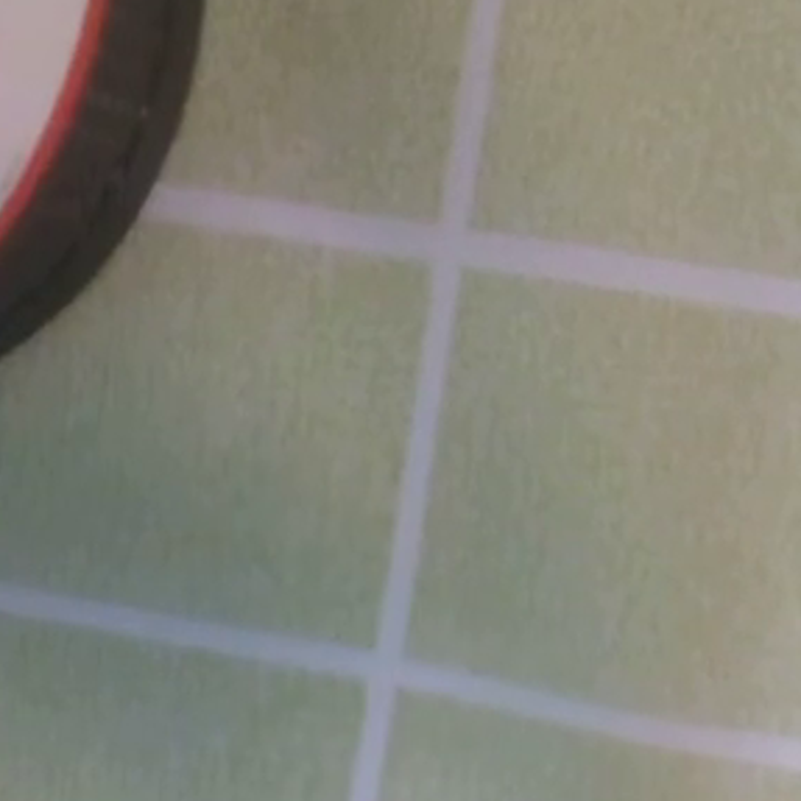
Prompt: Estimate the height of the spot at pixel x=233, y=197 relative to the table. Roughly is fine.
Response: Around 0 centimeters.

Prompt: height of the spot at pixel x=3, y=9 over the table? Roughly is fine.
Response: Around 5 centimeters.

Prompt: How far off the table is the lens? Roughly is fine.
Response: Around 16 centimeters.

